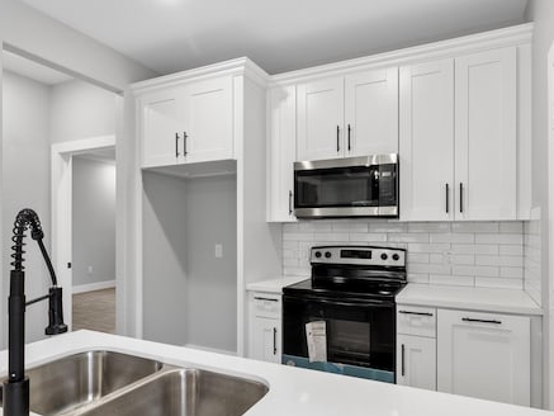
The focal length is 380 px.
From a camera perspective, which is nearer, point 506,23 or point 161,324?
point 506,23

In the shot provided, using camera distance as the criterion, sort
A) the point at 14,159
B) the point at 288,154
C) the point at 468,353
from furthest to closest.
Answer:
the point at 14,159 → the point at 288,154 → the point at 468,353

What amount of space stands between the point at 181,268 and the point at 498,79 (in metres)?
2.92

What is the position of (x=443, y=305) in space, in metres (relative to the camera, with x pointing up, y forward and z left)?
(-0.55, 2.13, -0.93)

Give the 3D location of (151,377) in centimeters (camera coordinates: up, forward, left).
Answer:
(-52, 115, 39)

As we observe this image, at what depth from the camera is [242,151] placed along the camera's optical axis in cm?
274

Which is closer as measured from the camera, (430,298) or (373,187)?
(430,298)

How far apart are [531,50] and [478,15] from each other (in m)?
0.50

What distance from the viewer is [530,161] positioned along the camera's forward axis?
2.25 metres

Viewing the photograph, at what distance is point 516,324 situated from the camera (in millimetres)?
1979

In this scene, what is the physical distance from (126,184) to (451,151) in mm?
2414

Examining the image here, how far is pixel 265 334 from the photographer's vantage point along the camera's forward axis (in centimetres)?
265

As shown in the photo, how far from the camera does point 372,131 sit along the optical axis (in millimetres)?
2681

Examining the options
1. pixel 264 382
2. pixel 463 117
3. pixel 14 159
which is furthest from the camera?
pixel 14 159

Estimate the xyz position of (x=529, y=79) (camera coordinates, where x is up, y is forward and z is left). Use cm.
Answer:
(75, 229, -147)

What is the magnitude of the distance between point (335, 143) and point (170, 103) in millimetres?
1327

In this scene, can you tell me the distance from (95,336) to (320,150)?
1.93 m

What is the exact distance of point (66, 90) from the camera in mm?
3952

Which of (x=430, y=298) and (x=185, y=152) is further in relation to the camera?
(x=185, y=152)

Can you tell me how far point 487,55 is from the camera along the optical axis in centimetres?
240

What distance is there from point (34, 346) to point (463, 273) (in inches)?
99.6

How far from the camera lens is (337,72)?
110 inches

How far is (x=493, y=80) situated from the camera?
2.38 m
